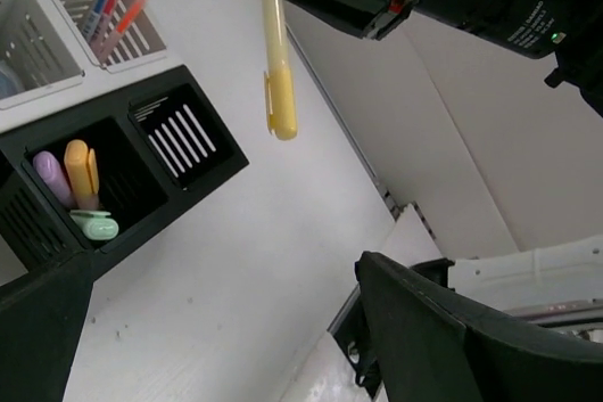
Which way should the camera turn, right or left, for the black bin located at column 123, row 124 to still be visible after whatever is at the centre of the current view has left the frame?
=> left
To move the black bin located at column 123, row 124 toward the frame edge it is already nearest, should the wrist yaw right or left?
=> right
